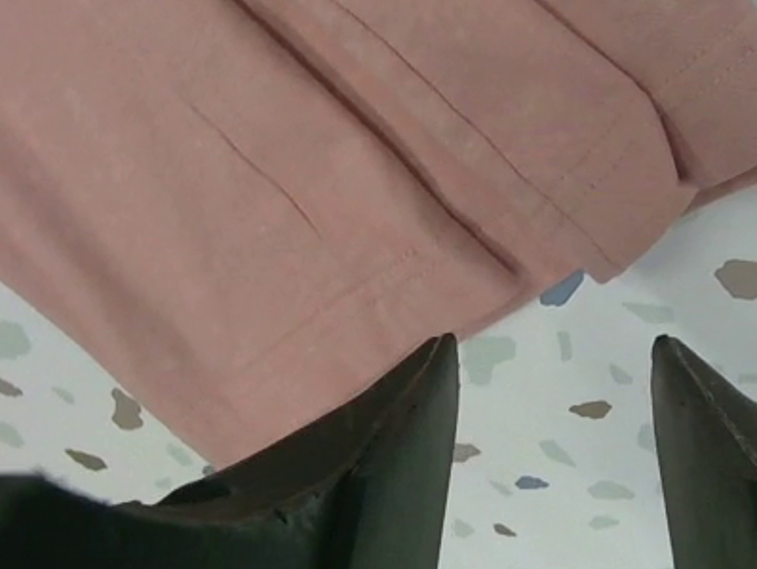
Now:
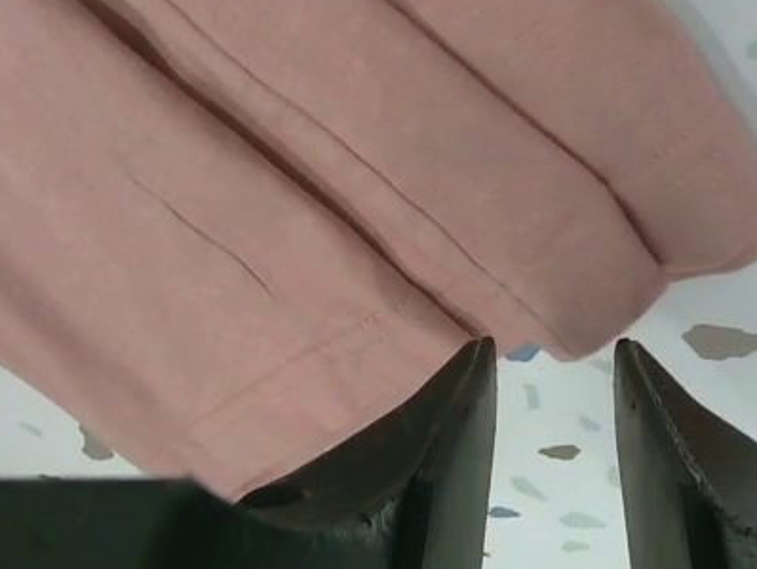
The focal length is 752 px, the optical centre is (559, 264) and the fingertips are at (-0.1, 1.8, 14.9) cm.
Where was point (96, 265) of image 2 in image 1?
[146, 203]
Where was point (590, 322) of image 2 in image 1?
[630, 239]
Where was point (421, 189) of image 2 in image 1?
[469, 99]
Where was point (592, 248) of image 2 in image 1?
[632, 157]
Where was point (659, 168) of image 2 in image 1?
[695, 71]
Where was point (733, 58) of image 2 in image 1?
out of view
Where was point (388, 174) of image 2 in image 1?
[439, 83]
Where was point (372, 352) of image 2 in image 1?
[410, 289]
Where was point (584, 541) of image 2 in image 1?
[613, 515]
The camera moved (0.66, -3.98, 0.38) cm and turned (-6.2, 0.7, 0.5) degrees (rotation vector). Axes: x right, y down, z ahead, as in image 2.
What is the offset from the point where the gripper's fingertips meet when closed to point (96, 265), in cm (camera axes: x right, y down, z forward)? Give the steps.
Match in image 1: (146, 203)
Lens distortion: small
Corrected for the turn = (146, 203) rotated by (6.2, -0.7, -0.5) degrees = (127, 123)
Shift in y = 123 − 265 = -142 px
Pixels from centre = 123 − 264 = -141 px
Depth = (focal length × move down − pixels from centre × move ahead) / shift = (752 × (-3.98) − (-141) × 0.38) / (-142) = (-2992.96 − (-53.58)) / (-142) = -2939.38 / (-142) = 20.7 cm
Right of the camera ≈ -12.9 cm
Down from the camera ≈ 0.0 cm
Offset = (right, down, depth) − fingertips = (-12.9, 0.0, 20.7) − (-0.1, 1.8, 14.9) = (-12.8, -1.8, 5.8) cm
Between the fingers? no
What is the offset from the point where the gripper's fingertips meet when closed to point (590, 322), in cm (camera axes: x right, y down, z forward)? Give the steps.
Match in image 1: (630, 239)
Lens distortion: small
Corrected for the turn = (630, 239) rotated by (6.2, -0.7, -0.5) degrees = (621, 156)
Shift in y = 156 − 322 = -166 px
Pixels from centre = 156 − 264 = -108 px
Depth = (focal length × move down − pixels from centre × move ahead) / shift = (752 × (-3.98) − (-108) × 0.38) / (-166) = (-2992.96 − (-41.04)) / (-166) = -2951.92 / (-166) = 17.8 cm
Right of the camera = (x − centre x) × depth / focal length = (590 − 559) × 17.8 / 752 = 0.7 cm
Down from the camera = (y − centre y) × depth / focal length = (322 − 264) × 17.8 / 752 = 1.4 cm
Offset = (right, down, depth) − fingertips = (0.7, 1.4, 17.8) − (-0.1, 1.8, 14.9) = (0.8, -0.4, 2.9) cm
Between the fingers? no
